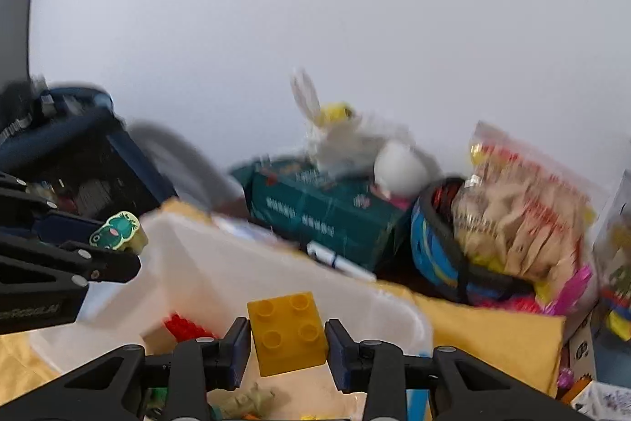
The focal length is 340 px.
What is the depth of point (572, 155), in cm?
38.8
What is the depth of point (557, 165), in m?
0.41
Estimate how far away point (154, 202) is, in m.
0.79
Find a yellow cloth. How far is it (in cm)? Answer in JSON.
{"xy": [487, 329], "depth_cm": 32.2}
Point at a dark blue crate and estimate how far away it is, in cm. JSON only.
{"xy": [78, 155], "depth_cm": 53.3}
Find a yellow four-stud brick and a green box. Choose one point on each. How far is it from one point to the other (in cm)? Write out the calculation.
Yellow four-stud brick: at (286, 332), depth ≈ 12.1 cm
Green box: at (323, 210), depth ≈ 50.4 cm
Gap across the image ≈ 10.0 cm
Depth gap = 50.4 - 12.1 = 38.3 cm
Total distance = √(gap across the image² + depth gap²) = √(10.0² + 38.3²) = 39.6 cm
